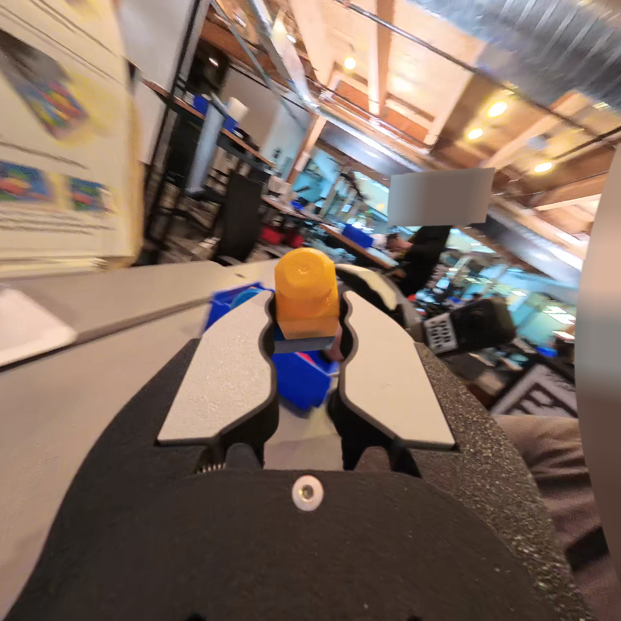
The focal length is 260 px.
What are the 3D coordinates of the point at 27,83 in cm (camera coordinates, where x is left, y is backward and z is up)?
(25.8, -23.8, 20.7)

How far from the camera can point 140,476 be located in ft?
0.180

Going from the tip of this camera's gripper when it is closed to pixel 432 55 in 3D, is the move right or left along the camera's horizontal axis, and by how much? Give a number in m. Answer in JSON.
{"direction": "right", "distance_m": 1.649}

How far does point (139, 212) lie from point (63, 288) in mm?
220

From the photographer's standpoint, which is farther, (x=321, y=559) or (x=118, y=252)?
(x=118, y=252)

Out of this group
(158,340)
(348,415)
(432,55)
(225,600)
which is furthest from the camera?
(432,55)

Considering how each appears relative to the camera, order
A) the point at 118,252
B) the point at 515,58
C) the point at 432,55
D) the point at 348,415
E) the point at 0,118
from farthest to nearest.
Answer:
the point at 432,55, the point at 515,58, the point at 118,252, the point at 0,118, the point at 348,415

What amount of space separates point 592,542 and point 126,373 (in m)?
0.591

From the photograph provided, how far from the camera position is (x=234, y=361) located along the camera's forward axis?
0.277 ft

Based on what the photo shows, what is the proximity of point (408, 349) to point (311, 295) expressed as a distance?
4.6 cm

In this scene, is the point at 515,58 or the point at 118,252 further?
the point at 515,58

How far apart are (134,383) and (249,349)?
37.7 cm

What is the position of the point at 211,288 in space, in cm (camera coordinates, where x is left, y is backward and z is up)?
(27.9, -73.2, 6.0)

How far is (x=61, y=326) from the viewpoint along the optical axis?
0.384 metres

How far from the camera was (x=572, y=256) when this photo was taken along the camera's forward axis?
16.183 ft

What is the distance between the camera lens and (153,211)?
7.743ft

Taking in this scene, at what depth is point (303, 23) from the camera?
3.741 meters

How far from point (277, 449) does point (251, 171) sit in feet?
14.413

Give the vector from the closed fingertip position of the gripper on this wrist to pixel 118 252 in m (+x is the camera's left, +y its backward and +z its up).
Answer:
(0.260, -0.209, 0.071)

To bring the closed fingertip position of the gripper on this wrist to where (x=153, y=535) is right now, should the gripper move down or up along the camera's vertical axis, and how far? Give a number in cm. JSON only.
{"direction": "down", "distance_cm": 4.6}

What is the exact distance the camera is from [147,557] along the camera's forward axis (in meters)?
0.041

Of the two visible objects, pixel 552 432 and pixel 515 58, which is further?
pixel 515 58

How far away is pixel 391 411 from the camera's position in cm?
6.9

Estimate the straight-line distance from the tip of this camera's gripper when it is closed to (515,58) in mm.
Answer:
2908

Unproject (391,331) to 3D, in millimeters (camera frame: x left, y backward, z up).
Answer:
(-31, -100, -8)

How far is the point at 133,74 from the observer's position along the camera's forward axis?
0.732 m

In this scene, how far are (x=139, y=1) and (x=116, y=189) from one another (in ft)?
18.317
